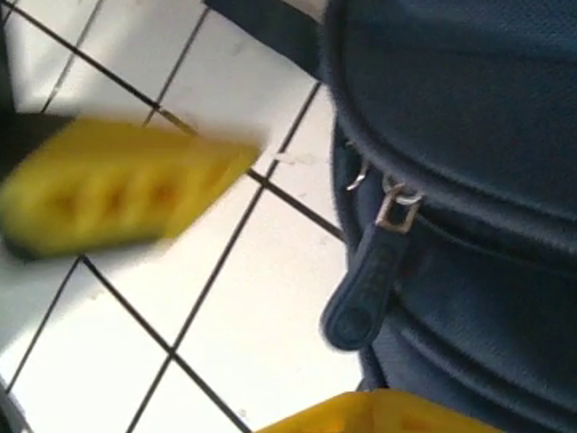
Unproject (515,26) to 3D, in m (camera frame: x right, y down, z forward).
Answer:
(0.046, -0.039, 0.124)

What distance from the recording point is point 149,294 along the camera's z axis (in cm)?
35.0

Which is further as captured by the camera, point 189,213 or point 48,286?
point 48,286

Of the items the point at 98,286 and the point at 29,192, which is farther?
the point at 98,286

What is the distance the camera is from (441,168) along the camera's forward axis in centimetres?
12.0

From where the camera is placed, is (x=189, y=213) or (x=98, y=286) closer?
(x=189, y=213)

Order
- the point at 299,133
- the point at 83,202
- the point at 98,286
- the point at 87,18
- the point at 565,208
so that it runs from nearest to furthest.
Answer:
the point at 565,208 < the point at 83,202 < the point at 299,133 < the point at 98,286 < the point at 87,18

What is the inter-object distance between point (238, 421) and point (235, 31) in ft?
0.665

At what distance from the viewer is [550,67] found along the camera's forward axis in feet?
0.401

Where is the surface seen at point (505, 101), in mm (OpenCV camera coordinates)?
(44, -23, 122)

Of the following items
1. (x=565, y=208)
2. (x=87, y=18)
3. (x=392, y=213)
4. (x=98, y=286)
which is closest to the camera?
(x=565, y=208)

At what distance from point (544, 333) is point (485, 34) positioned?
0.064m

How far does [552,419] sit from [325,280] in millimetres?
167

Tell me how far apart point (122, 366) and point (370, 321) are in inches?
9.59

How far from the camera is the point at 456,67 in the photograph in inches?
5.11

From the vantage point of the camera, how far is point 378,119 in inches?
4.96

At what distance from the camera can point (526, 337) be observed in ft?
0.424

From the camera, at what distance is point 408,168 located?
4.83 inches

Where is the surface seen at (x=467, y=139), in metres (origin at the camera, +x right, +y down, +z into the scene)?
(0.035, -0.015, 0.121)

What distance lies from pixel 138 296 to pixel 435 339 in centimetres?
24.4

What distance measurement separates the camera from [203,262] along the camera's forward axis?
1.086ft

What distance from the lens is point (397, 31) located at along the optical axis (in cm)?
13.7

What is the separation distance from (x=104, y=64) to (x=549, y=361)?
35.6 centimetres
